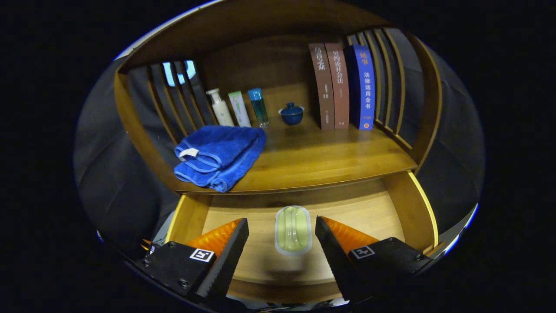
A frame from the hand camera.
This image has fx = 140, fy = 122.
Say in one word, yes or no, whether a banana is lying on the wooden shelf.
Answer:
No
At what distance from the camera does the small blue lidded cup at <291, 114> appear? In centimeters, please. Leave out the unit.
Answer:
35.2
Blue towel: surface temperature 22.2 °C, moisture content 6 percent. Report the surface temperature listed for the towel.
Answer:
22.2 °C
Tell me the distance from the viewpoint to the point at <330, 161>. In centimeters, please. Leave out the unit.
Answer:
25.1
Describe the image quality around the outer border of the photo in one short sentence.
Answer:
The border is black, with strong fisheye distortion toward the edges of the round view.
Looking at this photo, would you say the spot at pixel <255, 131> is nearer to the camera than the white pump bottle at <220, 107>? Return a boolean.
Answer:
True
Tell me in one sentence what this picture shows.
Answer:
A gripper with orange-lined jaws reaches toward an open drawer holding a clear-and-green oval item, below a wooden shelf with books, a blue towel, toiletries and a small dark blue lidded pot.
